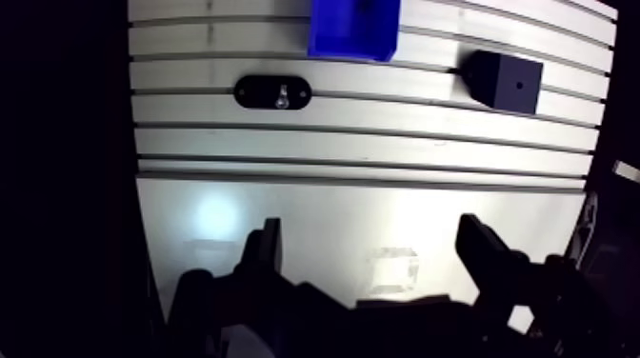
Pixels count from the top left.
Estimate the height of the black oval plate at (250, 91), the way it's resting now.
In this pose, the height of the black oval plate at (250, 91) is 1.9 cm.
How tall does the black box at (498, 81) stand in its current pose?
The black box at (498, 81) stands 7.4 cm high.
